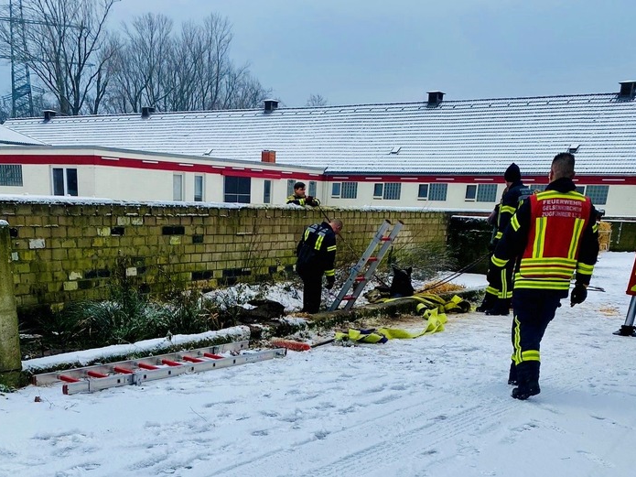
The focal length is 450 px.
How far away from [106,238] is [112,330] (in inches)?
51.1

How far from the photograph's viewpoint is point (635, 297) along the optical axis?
5679 mm

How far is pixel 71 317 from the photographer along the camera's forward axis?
4.74 meters

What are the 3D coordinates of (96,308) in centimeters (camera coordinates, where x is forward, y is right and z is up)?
(475, -233, -73)

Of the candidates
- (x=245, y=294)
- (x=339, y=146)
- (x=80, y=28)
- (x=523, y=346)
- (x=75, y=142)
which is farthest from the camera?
(x=80, y=28)

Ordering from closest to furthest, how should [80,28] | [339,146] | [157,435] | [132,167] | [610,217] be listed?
1. [157,435]
2. [132,167]
3. [610,217]
4. [339,146]
5. [80,28]

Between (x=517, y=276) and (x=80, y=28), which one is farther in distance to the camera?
(x=80, y=28)

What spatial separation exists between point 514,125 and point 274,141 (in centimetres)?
1312

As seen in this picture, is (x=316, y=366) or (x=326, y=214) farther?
(x=326, y=214)

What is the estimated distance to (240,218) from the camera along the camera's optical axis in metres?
6.90

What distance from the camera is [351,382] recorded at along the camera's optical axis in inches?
155

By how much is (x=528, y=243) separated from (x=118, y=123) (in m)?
32.0

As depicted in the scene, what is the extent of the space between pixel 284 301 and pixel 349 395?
10.7ft

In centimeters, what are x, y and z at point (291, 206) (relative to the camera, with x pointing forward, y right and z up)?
(774, -45, 55)

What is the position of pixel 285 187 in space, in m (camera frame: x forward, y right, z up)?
(20.27, -1.44, 2.30)

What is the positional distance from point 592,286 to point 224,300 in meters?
7.62

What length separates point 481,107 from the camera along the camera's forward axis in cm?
2449

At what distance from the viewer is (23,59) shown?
36.1 m

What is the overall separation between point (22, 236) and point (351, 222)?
564 centimetres

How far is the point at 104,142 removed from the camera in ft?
96.1

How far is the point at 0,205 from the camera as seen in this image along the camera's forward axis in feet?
14.8

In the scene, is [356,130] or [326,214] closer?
[326,214]

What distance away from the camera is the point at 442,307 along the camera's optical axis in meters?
7.15
